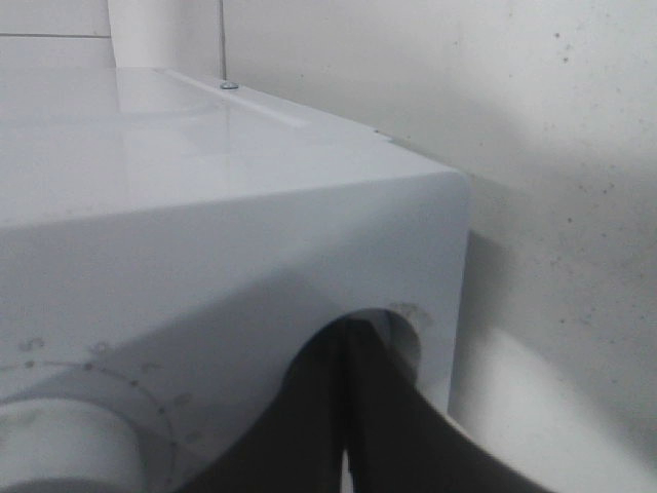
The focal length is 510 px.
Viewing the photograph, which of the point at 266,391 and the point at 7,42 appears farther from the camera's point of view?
the point at 7,42

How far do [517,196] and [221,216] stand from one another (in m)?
0.07

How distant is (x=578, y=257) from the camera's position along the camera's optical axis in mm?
108

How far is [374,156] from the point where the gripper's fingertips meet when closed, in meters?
0.05

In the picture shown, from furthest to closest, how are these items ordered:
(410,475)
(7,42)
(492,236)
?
(7,42) → (492,236) → (410,475)

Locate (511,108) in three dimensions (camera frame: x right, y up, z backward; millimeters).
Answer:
(43, 28, -122)

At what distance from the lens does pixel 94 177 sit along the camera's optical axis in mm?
95

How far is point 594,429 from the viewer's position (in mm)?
113

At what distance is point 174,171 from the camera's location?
102 millimetres

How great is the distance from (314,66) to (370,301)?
13.4cm

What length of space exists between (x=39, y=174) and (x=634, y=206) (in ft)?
0.36

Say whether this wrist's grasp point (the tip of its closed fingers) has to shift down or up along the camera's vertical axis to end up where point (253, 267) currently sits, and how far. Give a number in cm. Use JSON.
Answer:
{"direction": "up", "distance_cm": 2.4}

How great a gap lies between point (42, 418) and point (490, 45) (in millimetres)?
121

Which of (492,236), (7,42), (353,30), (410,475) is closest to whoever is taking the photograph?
(410,475)

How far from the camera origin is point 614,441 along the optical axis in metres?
0.11

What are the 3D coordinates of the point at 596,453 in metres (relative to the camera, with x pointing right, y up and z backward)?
(0.059, -0.049, -0.114)

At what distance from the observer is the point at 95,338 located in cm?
8.1

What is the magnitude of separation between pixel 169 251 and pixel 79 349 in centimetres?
2.0

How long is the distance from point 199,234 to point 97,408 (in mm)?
32

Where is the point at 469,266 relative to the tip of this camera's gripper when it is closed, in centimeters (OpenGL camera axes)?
(3.8, 2.1, -1.9)

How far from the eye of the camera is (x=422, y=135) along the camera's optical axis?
154 mm

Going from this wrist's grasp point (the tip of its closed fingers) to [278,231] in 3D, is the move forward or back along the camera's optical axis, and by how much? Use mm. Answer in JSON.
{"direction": "back", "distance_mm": 27}

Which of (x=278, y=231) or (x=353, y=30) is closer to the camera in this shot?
(x=278, y=231)

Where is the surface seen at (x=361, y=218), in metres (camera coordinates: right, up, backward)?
(0.006, 0.002, -0.101)

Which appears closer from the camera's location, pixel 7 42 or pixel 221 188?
pixel 221 188

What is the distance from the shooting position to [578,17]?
0.344 feet

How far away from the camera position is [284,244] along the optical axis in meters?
0.09
